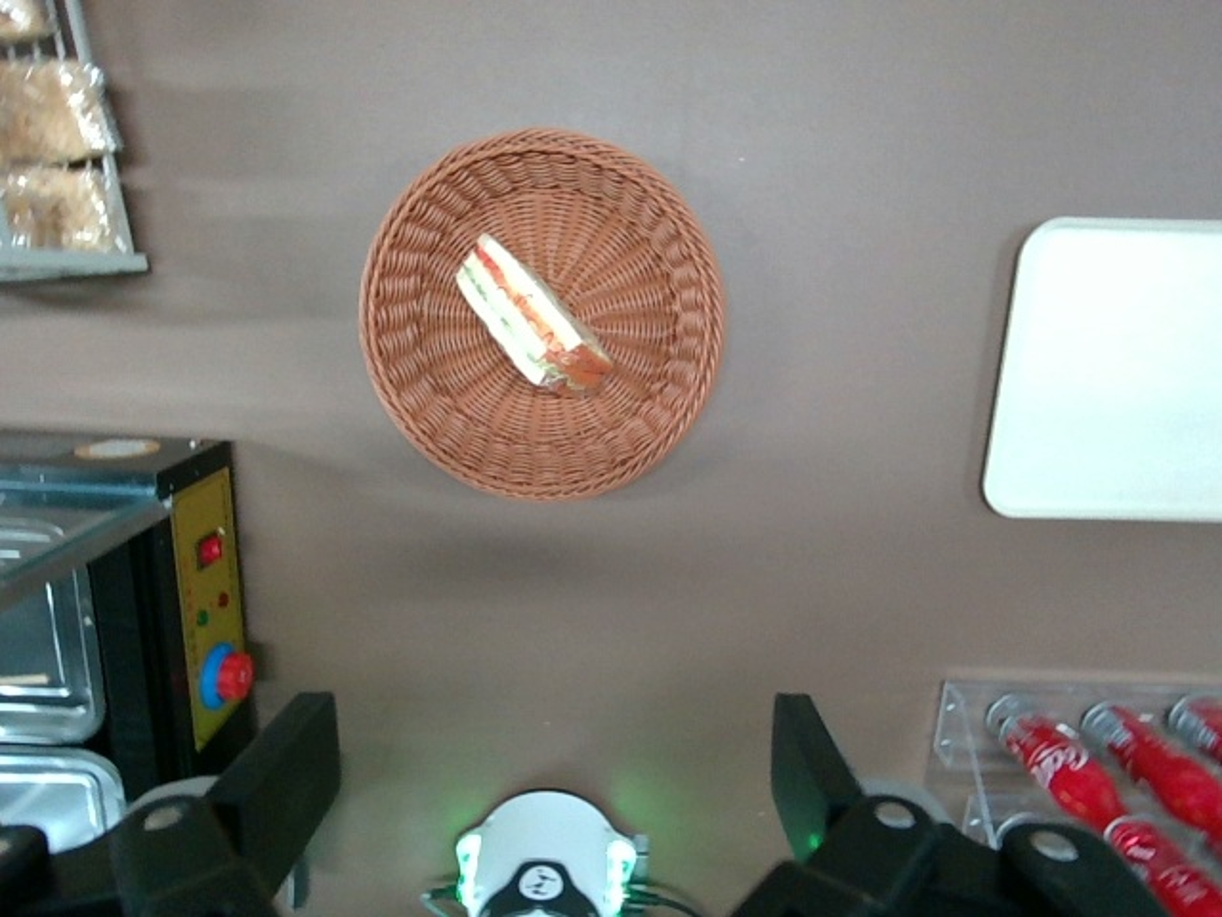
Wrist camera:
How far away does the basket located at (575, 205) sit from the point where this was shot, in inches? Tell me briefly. Relative to the camera, the basket located at (575, 205) sits at a depth of 24 inches.
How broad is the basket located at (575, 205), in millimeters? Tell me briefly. For the basket located at (575, 205), the width is 288 millimeters.
